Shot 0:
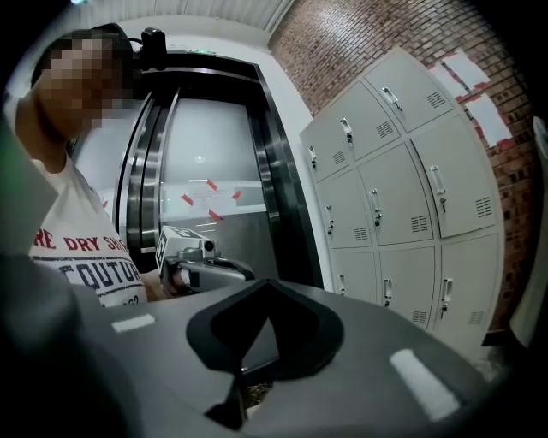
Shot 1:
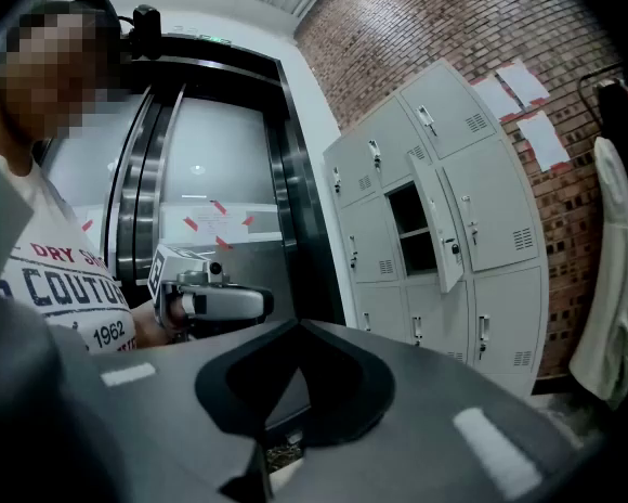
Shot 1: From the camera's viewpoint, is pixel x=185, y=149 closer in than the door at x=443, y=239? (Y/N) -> N
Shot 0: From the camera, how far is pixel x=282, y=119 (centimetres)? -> It's about 98.6 cm away.
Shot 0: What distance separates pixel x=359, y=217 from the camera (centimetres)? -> It's 61.3 cm away.
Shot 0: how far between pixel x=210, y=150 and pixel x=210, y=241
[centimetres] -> Somewhere around 88.7 cm.
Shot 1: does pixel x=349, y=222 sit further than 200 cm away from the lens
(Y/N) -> N
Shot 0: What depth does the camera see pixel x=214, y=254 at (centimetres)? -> Approximately 19.4 cm.
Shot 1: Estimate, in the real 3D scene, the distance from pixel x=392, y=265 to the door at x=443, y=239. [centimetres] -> I'd say 34.3 cm.
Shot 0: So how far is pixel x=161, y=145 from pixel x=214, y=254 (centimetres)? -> About 93.9 cm.
